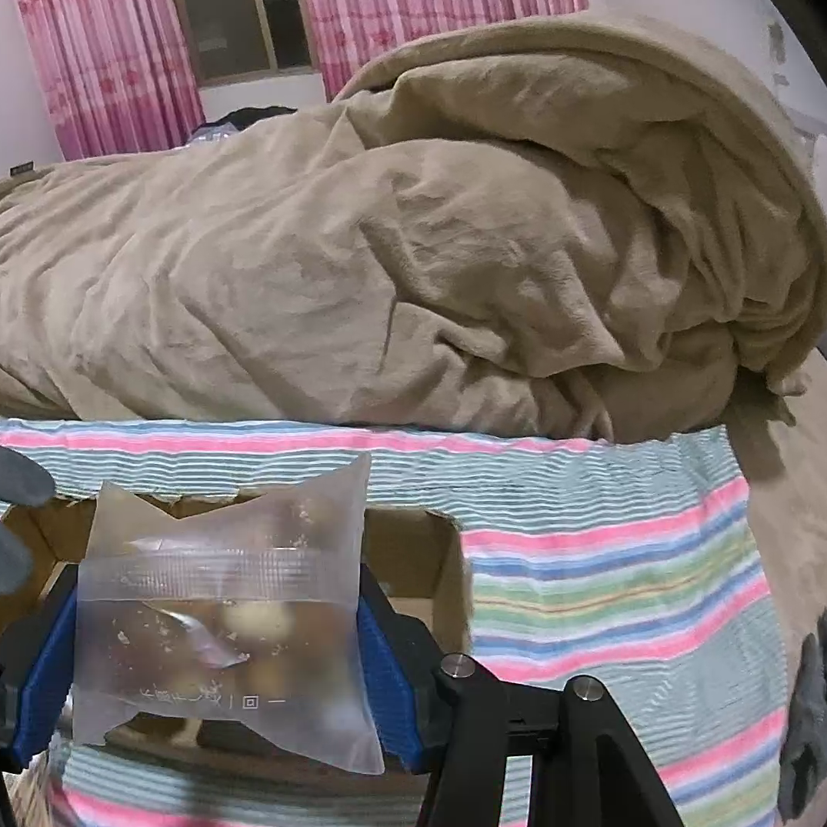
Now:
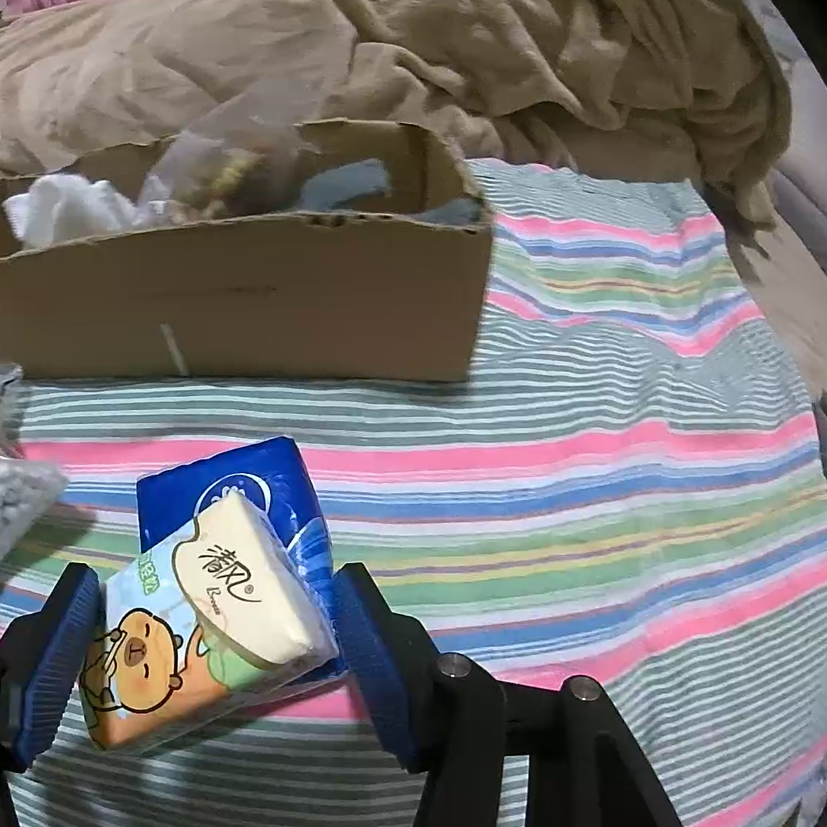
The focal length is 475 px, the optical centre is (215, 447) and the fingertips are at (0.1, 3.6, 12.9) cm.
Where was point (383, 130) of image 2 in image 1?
[406, 518]
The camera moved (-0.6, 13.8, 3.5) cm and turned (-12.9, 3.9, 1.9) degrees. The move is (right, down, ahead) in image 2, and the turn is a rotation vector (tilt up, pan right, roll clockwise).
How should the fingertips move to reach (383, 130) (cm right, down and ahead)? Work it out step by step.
Match in image 1: (406, 518)
Lens distortion: too large to triangulate
Depth ≈ 18.5 cm
Right of the camera ≈ 8.3 cm
Down from the camera ≈ -15.6 cm
Offset = (right, down, depth) - fingertips = (8.3, -15.6, 18.5) - (0.1, 3.6, 12.9) = (8.2, -19.2, 5.6) cm
Would the fingertips close on that exact spot? no
